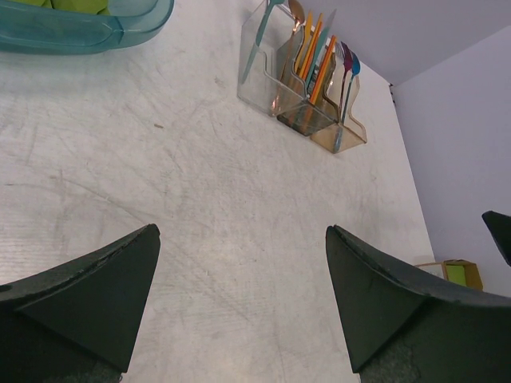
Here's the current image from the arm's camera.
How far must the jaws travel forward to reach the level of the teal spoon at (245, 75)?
Approximately 348 mm.
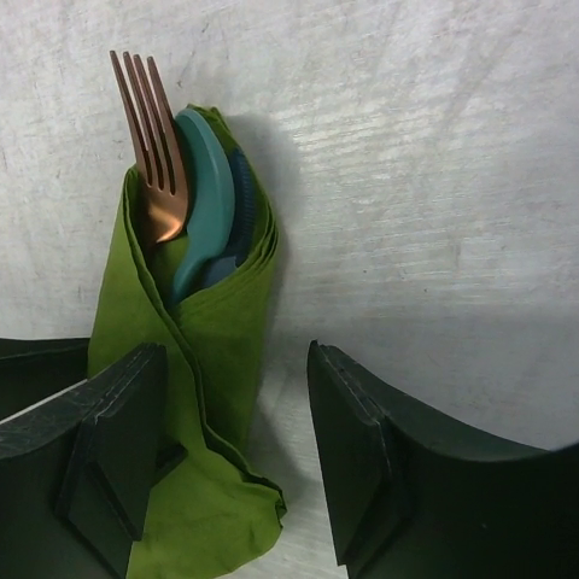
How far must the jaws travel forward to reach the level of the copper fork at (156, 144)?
Approximately 47 mm.
